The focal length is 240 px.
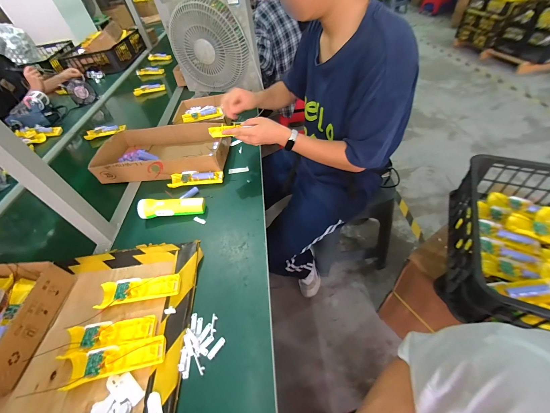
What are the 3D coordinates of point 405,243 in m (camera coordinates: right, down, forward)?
(0.736, 0.209, 1.352)

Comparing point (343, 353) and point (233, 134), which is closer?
point (233, 134)

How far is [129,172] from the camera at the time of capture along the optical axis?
741 millimetres

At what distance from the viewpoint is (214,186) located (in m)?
0.716

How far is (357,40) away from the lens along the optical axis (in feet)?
1.788

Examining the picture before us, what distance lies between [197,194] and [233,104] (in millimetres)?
277

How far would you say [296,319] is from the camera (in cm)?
115.2

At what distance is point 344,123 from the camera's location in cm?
63.6

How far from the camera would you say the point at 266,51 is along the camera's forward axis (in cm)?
134.2

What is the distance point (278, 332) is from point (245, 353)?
774 mm

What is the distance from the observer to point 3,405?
0.400 metres

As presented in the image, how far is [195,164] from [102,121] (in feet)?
3.571

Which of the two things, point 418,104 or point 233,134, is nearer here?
point 233,134

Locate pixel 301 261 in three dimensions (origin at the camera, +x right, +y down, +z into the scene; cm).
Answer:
(12.3, 25.6, 112.0)

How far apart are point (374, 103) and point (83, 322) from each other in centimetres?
76.3

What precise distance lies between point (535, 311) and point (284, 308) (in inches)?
36.95

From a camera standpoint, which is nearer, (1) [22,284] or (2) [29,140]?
(1) [22,284]

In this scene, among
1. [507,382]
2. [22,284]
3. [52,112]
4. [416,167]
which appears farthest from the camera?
[416,167]

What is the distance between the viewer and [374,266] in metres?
1.280

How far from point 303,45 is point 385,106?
0.394 meters

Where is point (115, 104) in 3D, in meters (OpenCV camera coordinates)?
(-1.198, -0.762, 1.801)

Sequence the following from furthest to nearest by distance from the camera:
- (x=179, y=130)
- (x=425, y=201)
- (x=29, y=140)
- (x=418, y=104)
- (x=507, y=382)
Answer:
(x=418, y=104) → (x=425, y=201) → (x=29, y=140) → (x=179, y=130) → (x=507, y=382)

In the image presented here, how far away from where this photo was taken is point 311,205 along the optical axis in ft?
2.620
